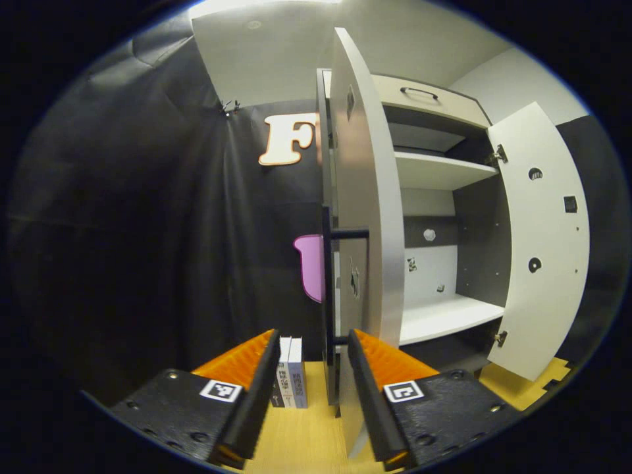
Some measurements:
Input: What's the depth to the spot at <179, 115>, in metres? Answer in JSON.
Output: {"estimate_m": 0.524}
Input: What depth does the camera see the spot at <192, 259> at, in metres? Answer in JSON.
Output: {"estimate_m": 0.654}
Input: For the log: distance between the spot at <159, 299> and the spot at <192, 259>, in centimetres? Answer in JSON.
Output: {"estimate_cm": 21.9}
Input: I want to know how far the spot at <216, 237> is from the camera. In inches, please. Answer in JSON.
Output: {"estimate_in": 29.0}
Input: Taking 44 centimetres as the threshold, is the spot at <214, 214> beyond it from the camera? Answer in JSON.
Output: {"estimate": true}
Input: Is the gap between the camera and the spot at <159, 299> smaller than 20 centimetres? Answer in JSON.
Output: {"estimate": false}
